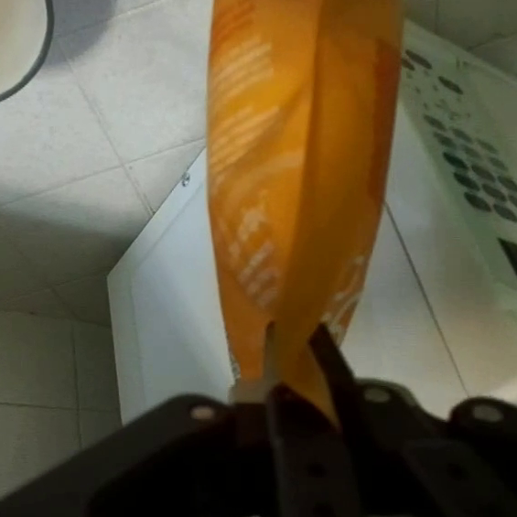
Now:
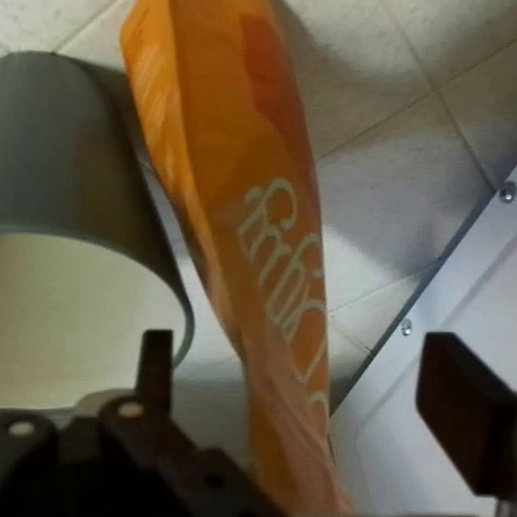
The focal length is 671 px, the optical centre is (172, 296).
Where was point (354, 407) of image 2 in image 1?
[134, 257]
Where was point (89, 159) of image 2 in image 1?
out of view
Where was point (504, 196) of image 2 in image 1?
hidden
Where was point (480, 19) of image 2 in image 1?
out of view
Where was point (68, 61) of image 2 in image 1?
out of view
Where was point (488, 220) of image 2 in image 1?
hidden
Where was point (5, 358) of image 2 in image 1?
out of view
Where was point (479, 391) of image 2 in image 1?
on the gripper
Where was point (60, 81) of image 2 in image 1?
out of view
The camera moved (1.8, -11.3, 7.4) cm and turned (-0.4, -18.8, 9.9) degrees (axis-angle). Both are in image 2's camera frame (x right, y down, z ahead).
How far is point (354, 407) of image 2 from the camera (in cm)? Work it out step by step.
In image 1: (134, 257)
Lens distortion: small
Without the rotation = (134, 257) rotated by (0.4, 18.8, -9.9) degrees = (351, 239)
Parallax in y = 239 - 407 = -168 px
Pixels from centre = 239 - 296 = -57 px
Depth = (focal length * move down - pixels from centre * move ahead) / parallax = (671 * (-11.3) - (-57) * 7.4) / (-168) = (-7582.3 - (-421.8)) / (-168) = -7160.5 / (-168) = 42.6 cm
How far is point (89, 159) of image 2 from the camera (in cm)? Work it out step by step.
In image 1: out of view, so can't triangulate
Estimated depth ~ 19.3 cm
